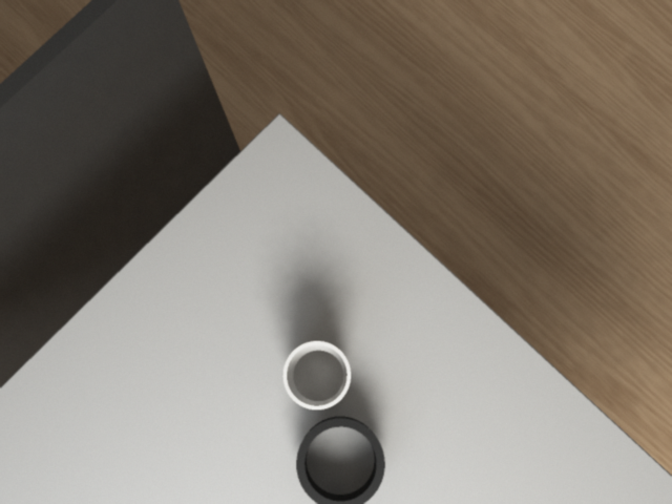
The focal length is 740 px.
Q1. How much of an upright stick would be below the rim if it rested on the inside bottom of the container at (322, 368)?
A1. 7.2 centimeters

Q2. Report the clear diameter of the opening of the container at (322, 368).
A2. 6.3 centimeters

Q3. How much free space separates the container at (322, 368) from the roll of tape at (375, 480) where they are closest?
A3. 1.4 centimeters

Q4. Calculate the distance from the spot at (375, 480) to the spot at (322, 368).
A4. 13.6 centimeters

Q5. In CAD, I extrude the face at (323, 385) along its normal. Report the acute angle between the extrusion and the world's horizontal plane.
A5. 90°

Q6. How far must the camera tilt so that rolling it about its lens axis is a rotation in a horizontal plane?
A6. 10°

